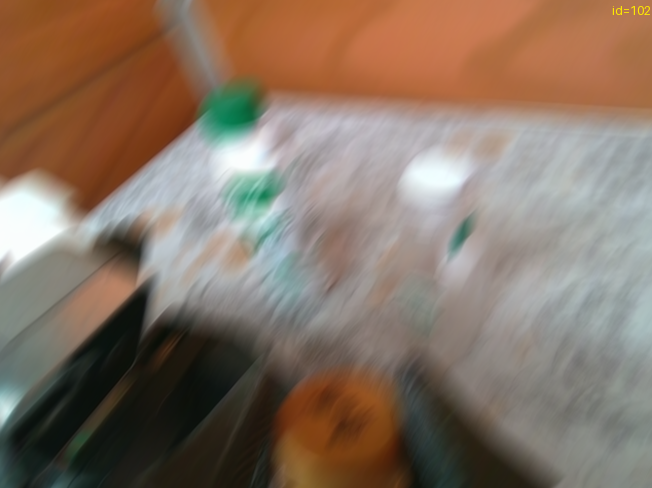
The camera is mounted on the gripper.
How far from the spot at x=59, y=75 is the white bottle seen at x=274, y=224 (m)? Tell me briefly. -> Roughly 0.51m.
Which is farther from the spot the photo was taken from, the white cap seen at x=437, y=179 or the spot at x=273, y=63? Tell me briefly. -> The spot at x=273, y=63, it's more distant.
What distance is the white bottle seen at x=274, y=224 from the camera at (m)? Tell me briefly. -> About 0.31m from the camera.
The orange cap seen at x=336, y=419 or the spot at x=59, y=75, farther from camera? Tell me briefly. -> Probably the spot at x=59, y=75.
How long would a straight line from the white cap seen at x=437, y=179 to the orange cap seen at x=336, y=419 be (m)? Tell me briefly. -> 0.16m or so.
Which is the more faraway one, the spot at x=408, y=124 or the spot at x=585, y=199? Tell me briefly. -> Farther: the spot at x=408, y=124
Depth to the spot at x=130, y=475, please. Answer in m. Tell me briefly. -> Approximately 0.12m.
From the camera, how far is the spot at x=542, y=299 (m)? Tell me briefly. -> 0.33m.
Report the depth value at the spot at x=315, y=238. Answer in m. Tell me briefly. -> 0.35m, roughly.
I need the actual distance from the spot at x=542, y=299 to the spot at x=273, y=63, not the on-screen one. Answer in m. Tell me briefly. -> Close to 0.60m.
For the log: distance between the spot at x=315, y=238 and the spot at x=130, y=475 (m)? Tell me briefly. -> I'd say 0.25m.
